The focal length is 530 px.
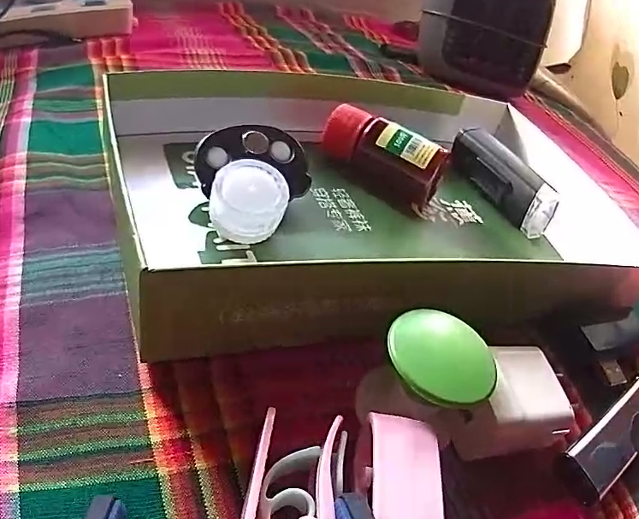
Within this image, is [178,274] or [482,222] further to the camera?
[482,222]

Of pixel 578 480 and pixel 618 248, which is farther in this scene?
pixel 618 248

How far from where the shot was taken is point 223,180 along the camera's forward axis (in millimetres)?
185

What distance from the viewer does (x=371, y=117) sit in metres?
0.245

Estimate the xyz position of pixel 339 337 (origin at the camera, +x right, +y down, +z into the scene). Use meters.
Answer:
(0.006, 0.024, 0.166)

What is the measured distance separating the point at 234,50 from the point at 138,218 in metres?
0.241

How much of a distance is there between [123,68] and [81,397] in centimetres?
25.1

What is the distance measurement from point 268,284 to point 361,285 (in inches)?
1.14

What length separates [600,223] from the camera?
0.850 ft

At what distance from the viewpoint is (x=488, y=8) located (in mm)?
402

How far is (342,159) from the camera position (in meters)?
0.250

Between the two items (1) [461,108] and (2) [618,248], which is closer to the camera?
(2) [618,248]

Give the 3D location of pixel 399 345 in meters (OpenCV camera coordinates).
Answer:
(0.021, 0.022, 0.137)

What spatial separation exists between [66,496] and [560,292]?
0.619 ft

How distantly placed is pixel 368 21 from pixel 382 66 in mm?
183

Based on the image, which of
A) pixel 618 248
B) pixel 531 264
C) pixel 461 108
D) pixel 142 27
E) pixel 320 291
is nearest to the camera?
pixel 320 291

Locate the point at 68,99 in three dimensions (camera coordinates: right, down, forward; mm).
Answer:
(-134, -96, 264)

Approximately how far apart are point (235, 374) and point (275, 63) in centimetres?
28.1

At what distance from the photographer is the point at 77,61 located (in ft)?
1.017

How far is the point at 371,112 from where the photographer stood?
285 millimetres

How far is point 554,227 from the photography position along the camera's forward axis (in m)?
0.282

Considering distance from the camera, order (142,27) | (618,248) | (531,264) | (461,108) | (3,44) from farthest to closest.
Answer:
(142,27) > (3,44) > (461,108) > (618,248) > (531,264)

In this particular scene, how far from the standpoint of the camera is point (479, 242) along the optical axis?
243 millimetres
